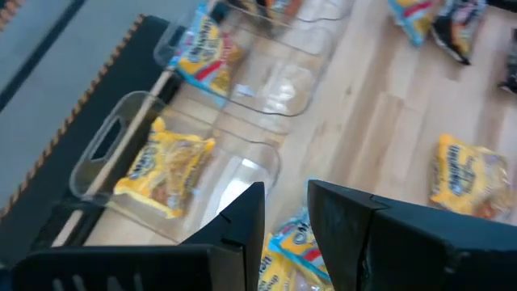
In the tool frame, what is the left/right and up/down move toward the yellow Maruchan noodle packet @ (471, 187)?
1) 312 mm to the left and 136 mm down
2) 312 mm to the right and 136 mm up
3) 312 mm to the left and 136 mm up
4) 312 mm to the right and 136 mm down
4
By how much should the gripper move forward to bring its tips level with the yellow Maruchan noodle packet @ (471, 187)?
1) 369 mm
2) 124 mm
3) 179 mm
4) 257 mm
4
